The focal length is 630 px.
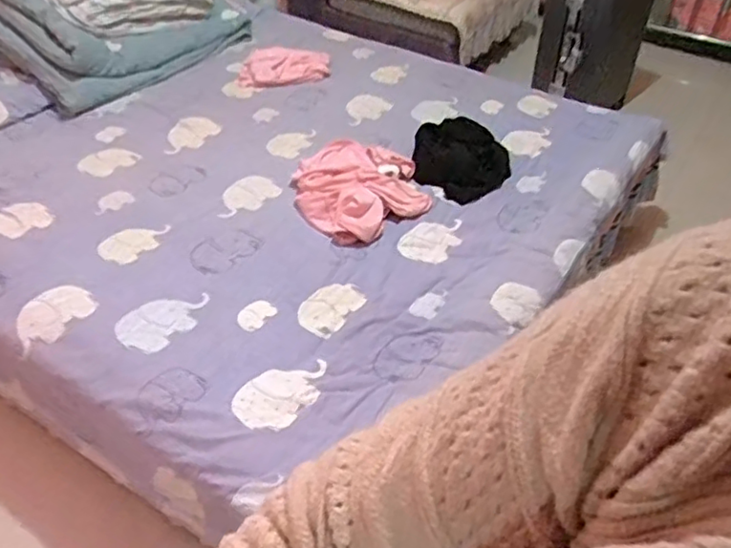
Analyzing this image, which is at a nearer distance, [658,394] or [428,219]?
[658,394]

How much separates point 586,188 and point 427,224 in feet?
1.65

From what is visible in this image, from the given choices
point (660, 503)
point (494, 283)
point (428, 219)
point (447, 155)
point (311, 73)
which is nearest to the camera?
point (660, 503)

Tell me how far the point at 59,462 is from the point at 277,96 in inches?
51.57

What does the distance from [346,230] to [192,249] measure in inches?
15.25

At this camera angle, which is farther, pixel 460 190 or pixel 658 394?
pixel 460 190

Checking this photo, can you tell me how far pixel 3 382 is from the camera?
1.59 meters

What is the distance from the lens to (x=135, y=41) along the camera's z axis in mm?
2289

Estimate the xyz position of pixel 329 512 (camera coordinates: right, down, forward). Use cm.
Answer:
(-1.7, 11.3, 29.9)

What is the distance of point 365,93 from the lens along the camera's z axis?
2.18 metres

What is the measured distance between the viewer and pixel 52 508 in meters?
1.59

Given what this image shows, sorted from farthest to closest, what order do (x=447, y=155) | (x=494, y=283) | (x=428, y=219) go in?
(x=447, y=155) → (x=428, y=219) → (x=494, y=283)

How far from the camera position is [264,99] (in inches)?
85.92

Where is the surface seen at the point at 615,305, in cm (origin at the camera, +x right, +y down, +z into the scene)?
(8.7, 1.1, 21.4)

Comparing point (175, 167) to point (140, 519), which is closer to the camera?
point (140, 519)

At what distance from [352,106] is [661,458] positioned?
82.29 inches

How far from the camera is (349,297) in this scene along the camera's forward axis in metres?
1.45

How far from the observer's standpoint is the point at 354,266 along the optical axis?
61.28 inches

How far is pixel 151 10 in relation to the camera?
233.8 centimetres

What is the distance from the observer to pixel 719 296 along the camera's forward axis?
0.617ft

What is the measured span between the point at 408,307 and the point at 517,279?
0.929 ft

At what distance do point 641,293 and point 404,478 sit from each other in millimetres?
133

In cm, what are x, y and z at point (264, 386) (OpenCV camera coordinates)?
(-19.9, 22.2, 126.1)
